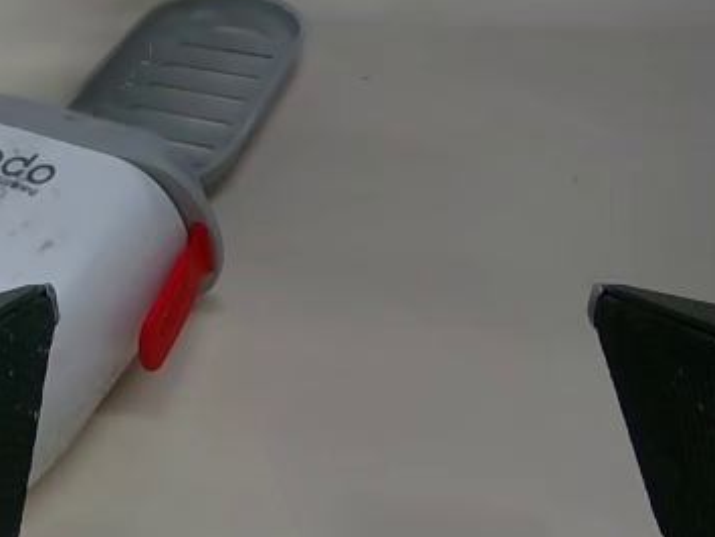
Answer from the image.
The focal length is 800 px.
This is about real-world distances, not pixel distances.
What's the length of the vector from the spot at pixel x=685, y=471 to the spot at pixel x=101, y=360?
Approximately 9.8 centimeters
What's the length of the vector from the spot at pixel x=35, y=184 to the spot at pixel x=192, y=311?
Approximately 4.6 centimeters
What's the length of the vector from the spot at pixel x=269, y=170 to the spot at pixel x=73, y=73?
Approximately 8.1 centimeters
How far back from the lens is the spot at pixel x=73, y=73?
Approximately 24.5 centimeters
